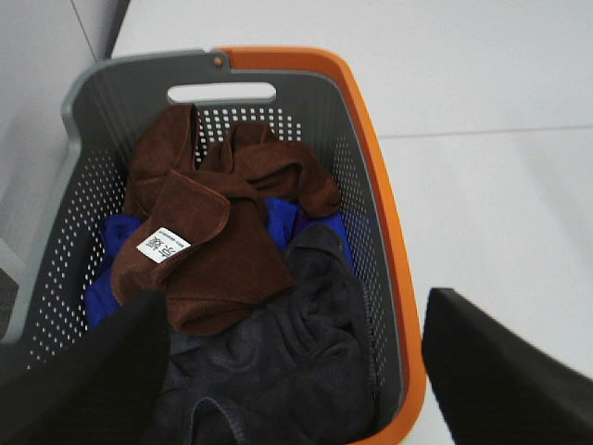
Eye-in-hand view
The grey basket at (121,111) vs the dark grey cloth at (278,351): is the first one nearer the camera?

no

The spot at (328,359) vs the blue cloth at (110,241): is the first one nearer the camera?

yes

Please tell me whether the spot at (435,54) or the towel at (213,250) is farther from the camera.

the spot at (435,54)

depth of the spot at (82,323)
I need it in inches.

16.0 inches

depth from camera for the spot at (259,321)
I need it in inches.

15.0 inches

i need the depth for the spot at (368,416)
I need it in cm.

33.5 centimetres

